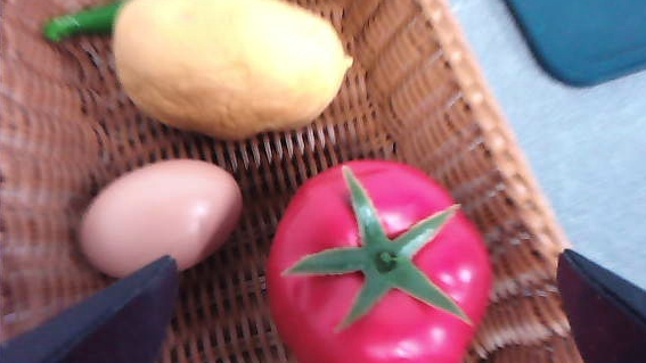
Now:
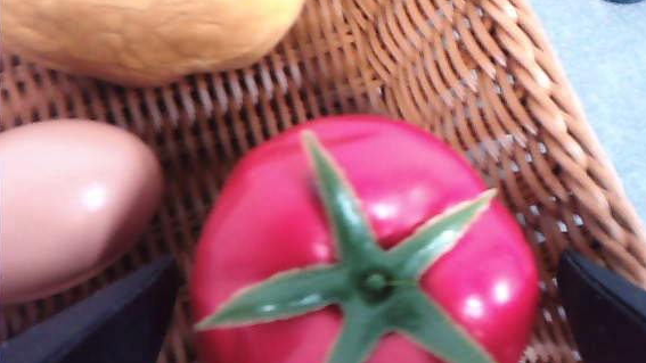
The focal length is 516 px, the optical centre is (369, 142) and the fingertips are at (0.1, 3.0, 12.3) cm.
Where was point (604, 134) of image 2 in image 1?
[563, 184]
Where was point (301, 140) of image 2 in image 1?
[341, 171]
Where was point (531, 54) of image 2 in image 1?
[492, 124]
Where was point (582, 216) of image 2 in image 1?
[526, 233]
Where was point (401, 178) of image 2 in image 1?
[402, 197]
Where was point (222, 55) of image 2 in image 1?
[287, 120]
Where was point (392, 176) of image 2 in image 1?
[396, 196]
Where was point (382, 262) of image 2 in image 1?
[389, 247]
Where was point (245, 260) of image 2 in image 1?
[306, 242]
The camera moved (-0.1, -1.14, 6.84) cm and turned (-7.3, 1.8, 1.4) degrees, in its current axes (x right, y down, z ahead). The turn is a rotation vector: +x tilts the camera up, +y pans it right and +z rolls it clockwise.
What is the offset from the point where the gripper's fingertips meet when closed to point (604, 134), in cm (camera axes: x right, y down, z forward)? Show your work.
Match in image 1: (563, 184)
Lens distortion: small
With the camera's turn undone = (563, 184) rotated by (7.3, -1.8, -1.4) degrees = (545, 114)
Disparity in x = 545 − 604 = -59 px
Pixels from centre = 545 − 369 = 176 px
Depth = (focal length × move right − pixels from centre × move ahead) / disparity = (516 × (-0.1) − 176 × 6.84) / (-59) = (-51.6 − 1203.84) / (-59) = -1255.44 / (-59) = 21.3 cm
Right of the camera = (x − centre x) × depth / focal length = (604 − 369) × 21.3 / 516 = 9.7 cm
Down from the camera = (y − centre y) × depth / focal length = (134 − 142) × 21.3 / 516 = -0.3 cm
Offset = (right, down, depth) − fingertips = (9.7, -0.3, 21.3) − (0.1, 3.0, 12.3) = (9.6, -3.3, 9.0) cm
Between the fingers? no
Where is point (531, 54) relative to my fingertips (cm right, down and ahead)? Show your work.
Match in image 1: (492, 124)
Lens distortion: small
With the camera's turn undone = (492, 124) rotated by (7.3, -1.8, -1.4) degrees = (475, 55)
Disparity in x = 475 − 531 = -56 px
Pixels from centre = 475 − 369 = 106 px
Depth = (focal length × move right − pixels from centre × move ahead) / disparity = (516 × (-0.1) − 106 × 6.84) / (-56) = (-51.6 − 725.04) / (-56) = -776.64 / (-56) = 13.9 cm
Right of the camera = (x − centre x) × depth / focal length = (531 − 369) × 13.9 / 516 = 4.4 cm
Down from the camera = (y − centre y) × depth / focal length = (54 − 142) × 13.9 / 516 = -2.4 cm
Offset = (right, down, depth) − fingertips = (4.4, -2.4, 13.9) − (0.1, 3.0, 12.3) = (4.3, -5.4, 1.6) cm
Between the fingers? no
